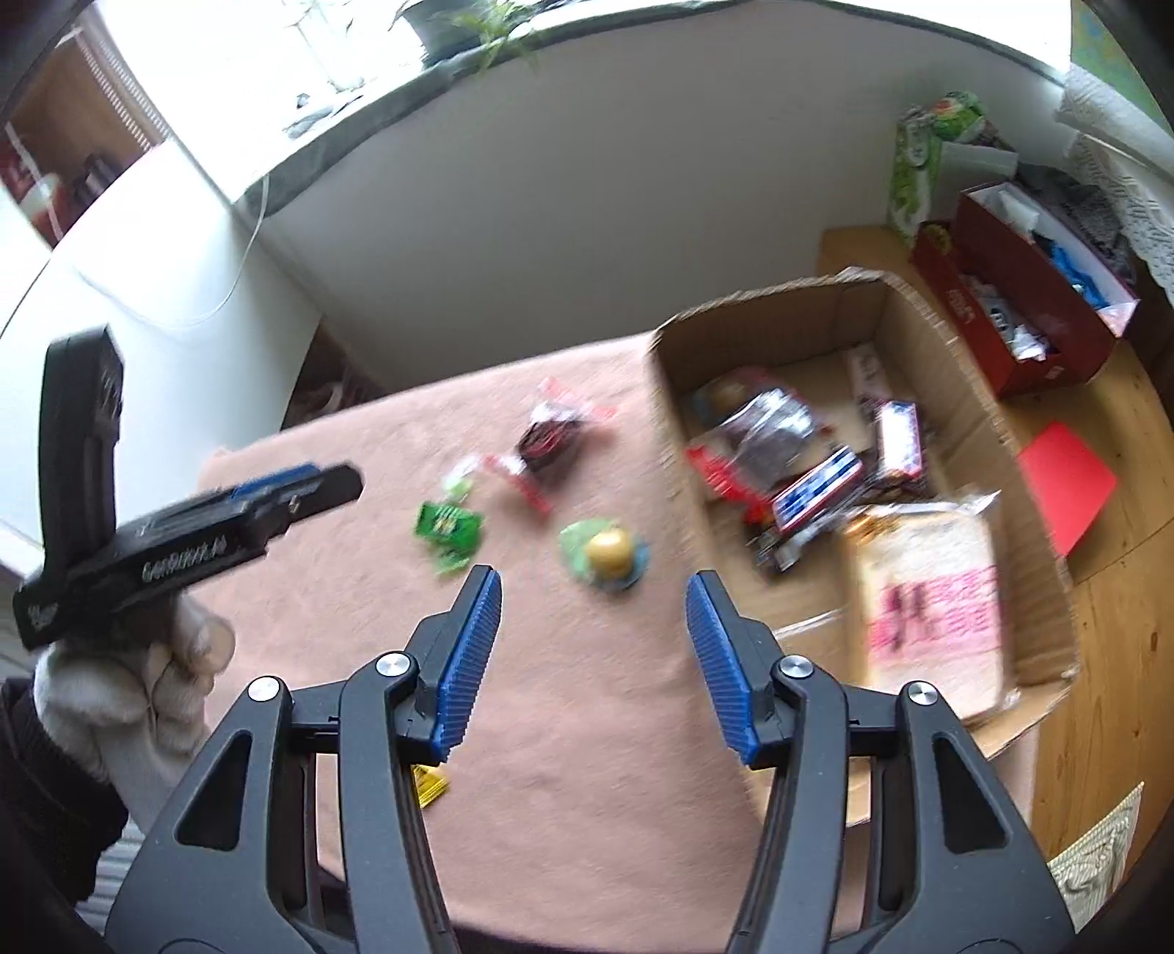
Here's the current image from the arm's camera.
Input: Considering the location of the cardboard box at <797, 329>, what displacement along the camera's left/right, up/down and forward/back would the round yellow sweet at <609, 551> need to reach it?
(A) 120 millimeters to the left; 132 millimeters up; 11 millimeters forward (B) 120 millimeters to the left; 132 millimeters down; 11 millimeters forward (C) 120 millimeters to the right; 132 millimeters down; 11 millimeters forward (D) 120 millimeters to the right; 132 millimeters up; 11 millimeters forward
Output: (D)
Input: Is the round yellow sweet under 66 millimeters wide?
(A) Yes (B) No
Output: (A)
